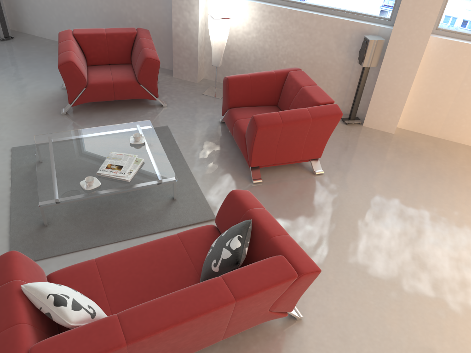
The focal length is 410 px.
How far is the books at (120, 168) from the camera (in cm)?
374.9
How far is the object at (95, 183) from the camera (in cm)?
350.7
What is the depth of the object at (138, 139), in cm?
409.5
